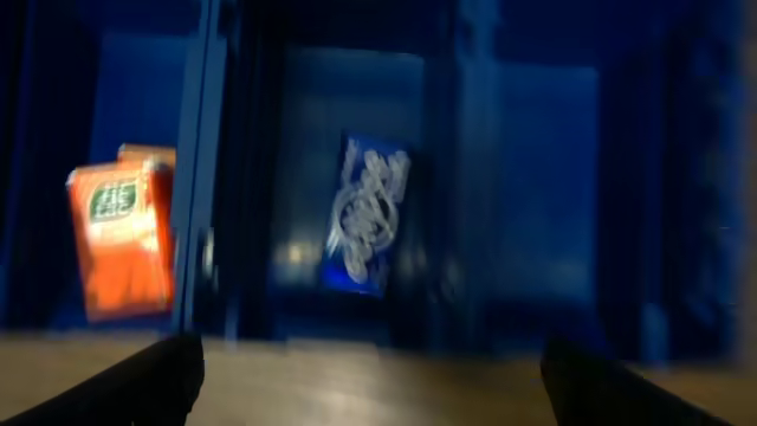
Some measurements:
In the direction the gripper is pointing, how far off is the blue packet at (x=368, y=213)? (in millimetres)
99

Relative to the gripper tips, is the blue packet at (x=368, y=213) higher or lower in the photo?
higher

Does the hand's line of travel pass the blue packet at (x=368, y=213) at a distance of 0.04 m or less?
yes

